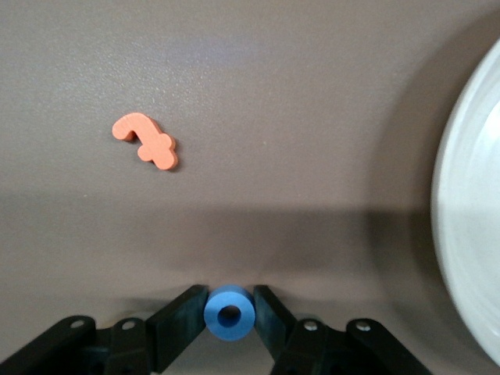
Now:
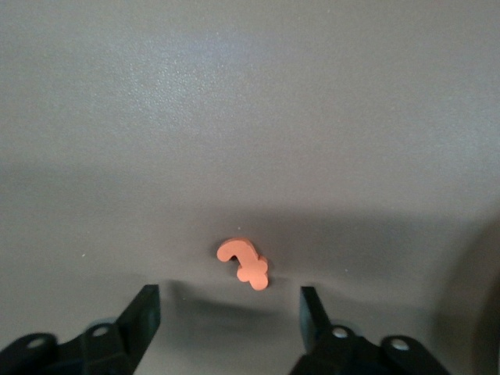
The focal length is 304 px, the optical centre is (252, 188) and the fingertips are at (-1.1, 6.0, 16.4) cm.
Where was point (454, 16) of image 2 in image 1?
out of view
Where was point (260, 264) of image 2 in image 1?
[162, 138]
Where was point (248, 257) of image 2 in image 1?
[148, 131]
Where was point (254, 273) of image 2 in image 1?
[157, 149]
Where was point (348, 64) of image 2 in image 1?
out of view
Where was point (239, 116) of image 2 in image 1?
out of view
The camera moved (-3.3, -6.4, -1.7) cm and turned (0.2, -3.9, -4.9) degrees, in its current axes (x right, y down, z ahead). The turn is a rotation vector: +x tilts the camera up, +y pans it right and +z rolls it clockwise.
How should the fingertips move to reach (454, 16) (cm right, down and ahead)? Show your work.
In image 1: out of view, so can't triangulate
Estimated depth ≈ 14.7 cm
Right of the camera ≈ 9.9 cm
Down from the camera ≈ -8.5 cm
From the fingertips = (right, down, depth) − fingertips = (9.9, -8.5, 14.7) − (-1.1, 6.0, 16.4) = (11.0, -14.5, -1.7) cm
Between the fingers? no
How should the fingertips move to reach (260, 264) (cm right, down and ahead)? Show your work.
In image 1: (162, 138)
Lens distortion: small
Without the rotation = (162, 138) rotated by (-0.2, 3.9, 4.9) degrees = (189, 133)
Disparity in y = 133 − 264 = -131 px
Pixels from centre = 133 − 188 = -55 px
Depth = (focal length × move down − pixels from centre × move ahead) ÷ disparity = (304 × (-6.4) − (-55) × (-1.7)) ÷ (-131) = (-1945.6 − 93.5) ÷ (-131) = -2039.1 ÷ (-131) = 15.6 cm
Right of the camera = (x − centre x) × depth ÷ focal length = (260 − 252) × 15.6 ÷ 304 = 0.4 cm
Down from the camera = (y − centre y) × depth ÷ focal length = (264 − 188) × 15.6 ÷ 304 = 3.9 cm
From the fingertips = (right, down, depth) − fingertips = (0.4, 3.9, 15.6) − (-1.1, 6.0, 16.4) = (1.5, -2.1, -0.8) cm
Between the fingers? no
